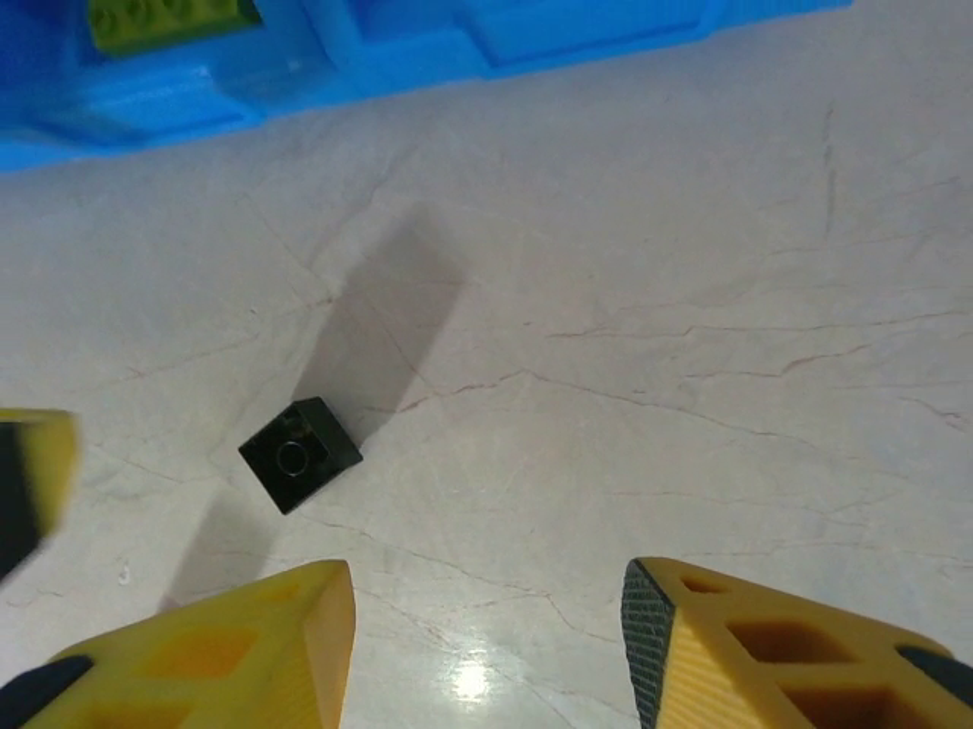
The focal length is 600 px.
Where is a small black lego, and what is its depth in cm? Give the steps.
Location: (301, 448)
Endpoints: (260, 480), (338, 424)
Size in pixels = √((338 − 260)² + (480 − 424)²) = 96 px
True size ≈ 3.5 cm
Distance = focal length × true size ÷ size in pixels = 600 × 3.5 ÷ 96 = 21.9 cm
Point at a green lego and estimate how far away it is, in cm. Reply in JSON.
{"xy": [126, 26], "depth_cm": 22.6}
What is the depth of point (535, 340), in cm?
22.3
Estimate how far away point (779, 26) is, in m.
0.200
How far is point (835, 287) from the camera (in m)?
0.201
